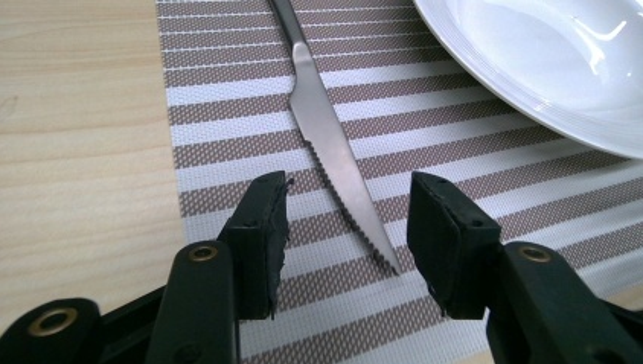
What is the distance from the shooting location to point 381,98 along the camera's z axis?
183 mm

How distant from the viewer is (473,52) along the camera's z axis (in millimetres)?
169

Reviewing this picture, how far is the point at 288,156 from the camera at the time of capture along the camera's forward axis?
0.156 m

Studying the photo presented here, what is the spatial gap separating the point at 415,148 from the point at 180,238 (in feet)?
0.390

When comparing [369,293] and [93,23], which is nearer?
[369,293]

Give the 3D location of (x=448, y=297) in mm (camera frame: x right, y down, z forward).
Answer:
(30, 27, 76)

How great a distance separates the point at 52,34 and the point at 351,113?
6.05 inches

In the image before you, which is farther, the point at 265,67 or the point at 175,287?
the point at 265,67

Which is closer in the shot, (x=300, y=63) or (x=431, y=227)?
(x=431, y=227)

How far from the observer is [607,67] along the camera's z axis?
0.728 feet

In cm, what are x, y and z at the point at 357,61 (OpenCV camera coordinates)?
(2.1, -7.0, 19.2)

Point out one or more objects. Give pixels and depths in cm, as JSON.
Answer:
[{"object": "knife", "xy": [331, 143], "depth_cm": 16.1}, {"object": "striped placemat", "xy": [227, 114], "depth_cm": 16.0}, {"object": "white plate", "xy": [547, 69], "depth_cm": 21.0}]

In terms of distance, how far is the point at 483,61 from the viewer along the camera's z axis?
168 millimetres

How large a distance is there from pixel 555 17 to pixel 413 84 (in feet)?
0.461

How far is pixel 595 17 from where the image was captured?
237 millimetres

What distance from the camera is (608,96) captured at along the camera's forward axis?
207 millimetres

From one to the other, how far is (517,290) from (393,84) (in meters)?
0.148

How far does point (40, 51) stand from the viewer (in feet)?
0.515
